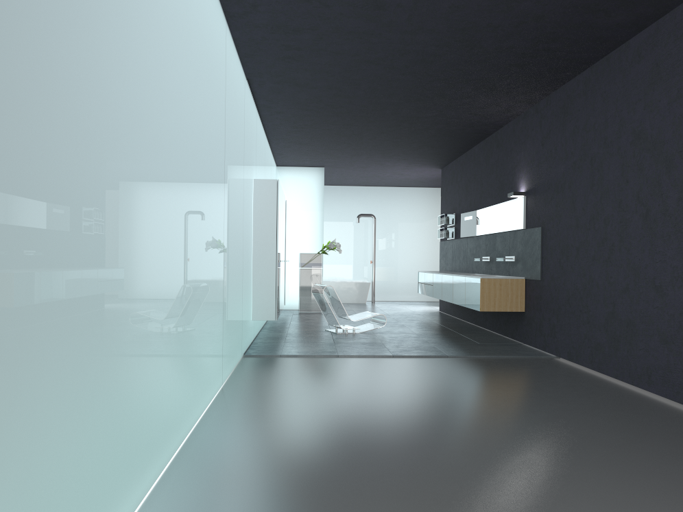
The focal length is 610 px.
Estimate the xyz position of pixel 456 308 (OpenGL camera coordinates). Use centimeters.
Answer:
(272, -125, -1435)

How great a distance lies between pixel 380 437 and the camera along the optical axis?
4551 millimetres

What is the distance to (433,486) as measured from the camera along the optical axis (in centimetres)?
356

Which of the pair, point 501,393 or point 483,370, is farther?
point 483,370

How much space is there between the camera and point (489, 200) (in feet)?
38.8

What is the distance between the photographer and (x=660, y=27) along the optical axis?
20.2 feet

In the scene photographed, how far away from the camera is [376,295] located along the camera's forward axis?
1997 centimetres

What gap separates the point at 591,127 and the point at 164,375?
617 centimetres

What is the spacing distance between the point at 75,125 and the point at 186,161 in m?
2.07

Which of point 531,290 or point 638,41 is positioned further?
point 531,290

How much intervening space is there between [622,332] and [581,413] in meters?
1.80

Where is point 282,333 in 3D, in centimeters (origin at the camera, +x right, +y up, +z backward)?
(-106, -138, -1083)

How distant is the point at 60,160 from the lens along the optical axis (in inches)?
85.0

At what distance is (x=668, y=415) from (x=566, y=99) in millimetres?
4689

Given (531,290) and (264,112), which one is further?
(264,112)

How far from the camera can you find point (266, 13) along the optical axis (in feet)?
20.2

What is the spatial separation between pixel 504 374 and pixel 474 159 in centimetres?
678

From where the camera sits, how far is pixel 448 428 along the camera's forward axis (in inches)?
190

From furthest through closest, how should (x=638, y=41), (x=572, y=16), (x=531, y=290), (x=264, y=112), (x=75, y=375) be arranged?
(x=264, y=112) > (x=531, y=290) > (x=638, y=41) > (x=572, y=16) > (x=75, y=375)

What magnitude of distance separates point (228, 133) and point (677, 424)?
5.11 meters

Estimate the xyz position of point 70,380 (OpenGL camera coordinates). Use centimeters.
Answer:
(-101, -46, -226)

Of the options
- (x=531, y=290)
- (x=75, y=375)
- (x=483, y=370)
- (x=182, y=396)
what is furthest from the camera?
(x=531, y=290)

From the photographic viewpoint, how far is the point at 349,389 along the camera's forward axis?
6.24 m
